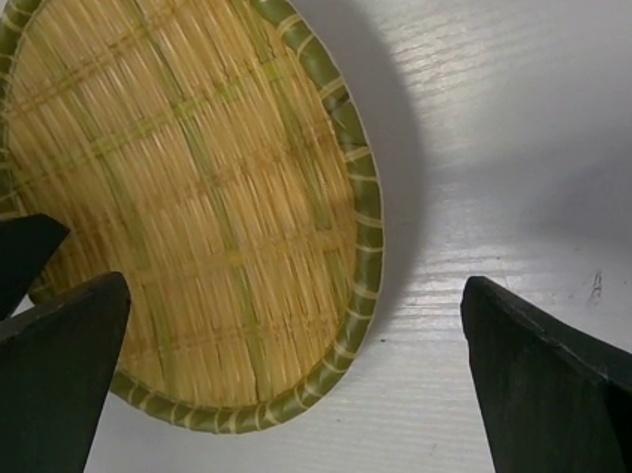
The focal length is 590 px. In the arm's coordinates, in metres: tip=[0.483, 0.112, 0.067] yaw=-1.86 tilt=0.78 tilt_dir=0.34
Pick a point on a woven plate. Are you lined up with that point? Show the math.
Woven plate: at (168, 112)
Going straight down, the gripper lands at: (345, 255)
Offset right in the picture: about -0.069 m
Offset up in the picture: about 0.038 m
Picture right, in the arm's axes = (cos(yaw), sin(yaw)) = (cos(-1.86), sin(-1.86)) = (-0.285, -0.958)
Picture up, in the arm's axes = (-sin(yaw), cos(yaw)) = (0.958, -0.285)
Move = offset right * picture right + offset up * picture up = -0.069 * (-0.285, -0.958) + 0.038 * (0.958, -0.285) = (0.056, 0.055) m
New position = tip + move = (0.483, 0.112) + (0.056, 0.055) = (0.539, 0.167) m
Length of the move = sqrt(0.056^2 + 0.055^2) = 0.078 m
Lined up (within 0.02 m)? 0.078 >= 0.02, so no
